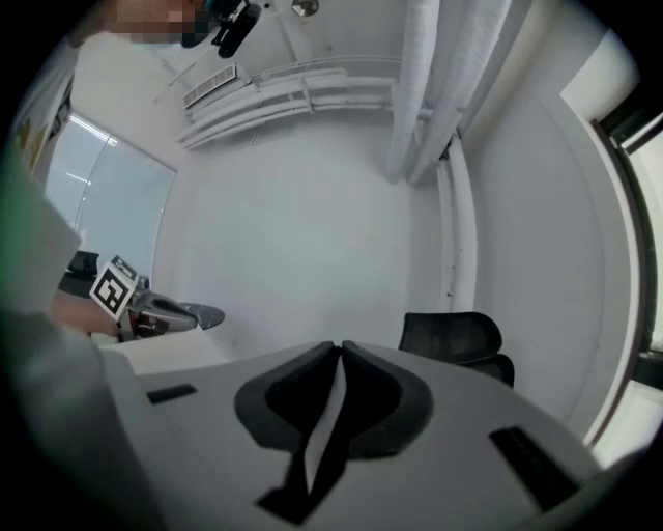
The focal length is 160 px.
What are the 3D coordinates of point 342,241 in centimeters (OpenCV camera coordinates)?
(6.2, -18.5, 127.4)

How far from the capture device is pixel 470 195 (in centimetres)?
62.9

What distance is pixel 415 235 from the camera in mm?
1180

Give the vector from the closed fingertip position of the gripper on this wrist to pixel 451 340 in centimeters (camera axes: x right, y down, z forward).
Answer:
(36.2, 18.2, 27.8)

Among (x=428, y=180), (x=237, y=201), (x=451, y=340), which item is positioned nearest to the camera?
(x=451, y=340)

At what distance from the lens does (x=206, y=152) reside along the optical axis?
177.4 cm

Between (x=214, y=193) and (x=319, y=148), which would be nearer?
(x=319, y=148)

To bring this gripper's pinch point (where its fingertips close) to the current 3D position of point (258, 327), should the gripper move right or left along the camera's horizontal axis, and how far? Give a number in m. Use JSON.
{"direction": "left", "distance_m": 0.714}

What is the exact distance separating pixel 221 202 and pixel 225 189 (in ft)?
0.588

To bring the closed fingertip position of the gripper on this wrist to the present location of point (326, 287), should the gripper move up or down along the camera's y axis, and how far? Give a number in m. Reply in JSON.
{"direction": "down", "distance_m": 0.144}

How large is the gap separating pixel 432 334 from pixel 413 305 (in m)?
0.818

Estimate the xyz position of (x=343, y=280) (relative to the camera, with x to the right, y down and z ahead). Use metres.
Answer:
(0.069, 0.136, 1.248)

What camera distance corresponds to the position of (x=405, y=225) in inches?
47.31

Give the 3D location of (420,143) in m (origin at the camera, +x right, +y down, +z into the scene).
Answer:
(0.607, -0.856, 0.871)

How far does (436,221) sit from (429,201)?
0.186 metres

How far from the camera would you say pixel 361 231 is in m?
1.256

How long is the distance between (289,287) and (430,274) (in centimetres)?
117.5

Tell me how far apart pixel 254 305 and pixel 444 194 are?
176.7 centimetres

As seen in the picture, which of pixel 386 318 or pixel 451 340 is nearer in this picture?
pixel 451 340

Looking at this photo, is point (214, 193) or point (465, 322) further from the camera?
point (214, 193)

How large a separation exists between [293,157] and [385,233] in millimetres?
1240

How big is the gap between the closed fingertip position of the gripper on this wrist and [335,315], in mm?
1188

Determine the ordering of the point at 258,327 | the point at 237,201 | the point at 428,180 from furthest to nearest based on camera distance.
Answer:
the point at 237,201 → the point at 258,327 → the point at 428,180

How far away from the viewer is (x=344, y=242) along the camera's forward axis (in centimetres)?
127.1

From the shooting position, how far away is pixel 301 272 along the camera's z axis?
130.6cm

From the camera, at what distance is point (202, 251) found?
153.2cm

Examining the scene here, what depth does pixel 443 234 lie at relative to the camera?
84.3 centimetres
